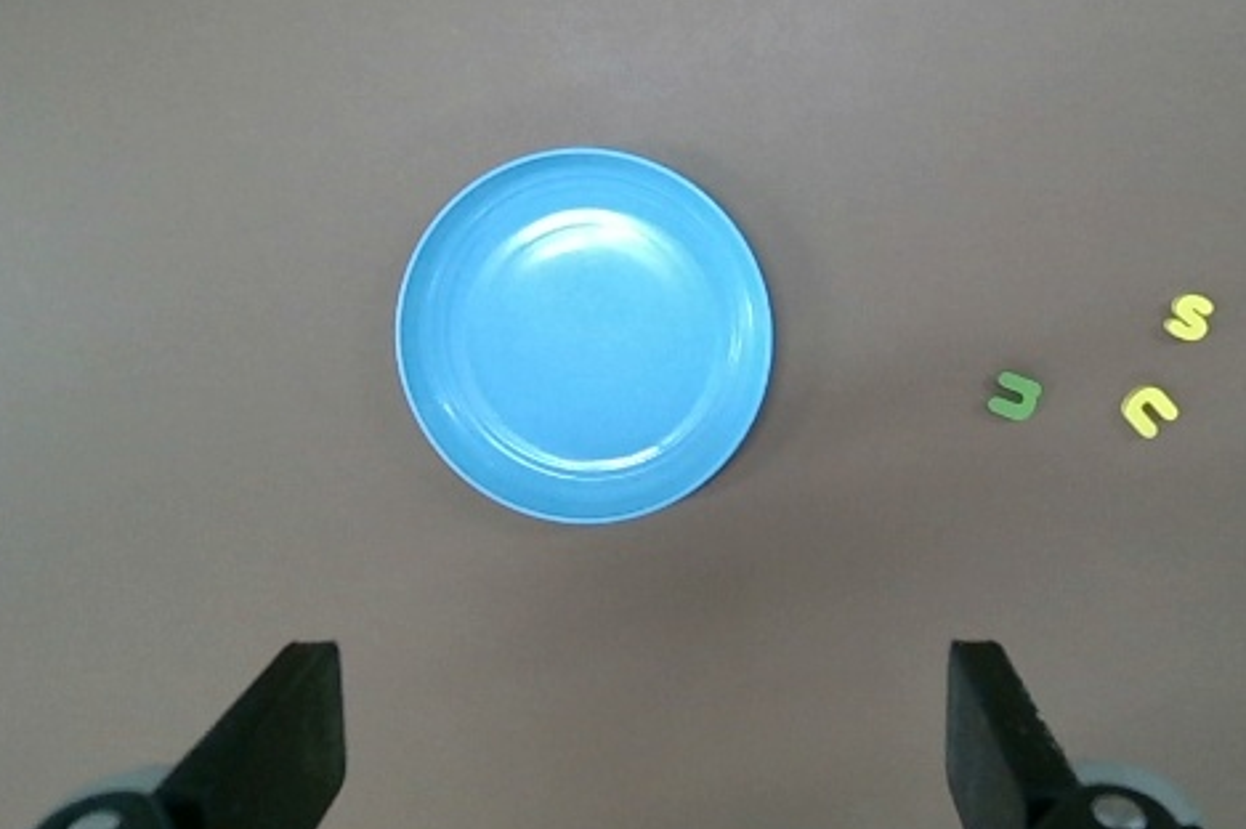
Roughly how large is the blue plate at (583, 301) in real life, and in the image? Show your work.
True span: about 19.8 cm
Edges: (397, 336), (771, 336)
Apparent span = 771 - 397 = 374 px
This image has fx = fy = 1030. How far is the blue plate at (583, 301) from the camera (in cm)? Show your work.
Depth = focal length * true span / apparent span = 1030 * 19.8 / 374 = 54.5 cm
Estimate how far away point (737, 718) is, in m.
0.575
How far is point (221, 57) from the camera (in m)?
0.560
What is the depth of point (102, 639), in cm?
58.8
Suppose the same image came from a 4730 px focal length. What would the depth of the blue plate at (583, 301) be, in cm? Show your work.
Depth = focal length * true span / apparent span = 4730 * 19.8 / 374 = 250.4 cm
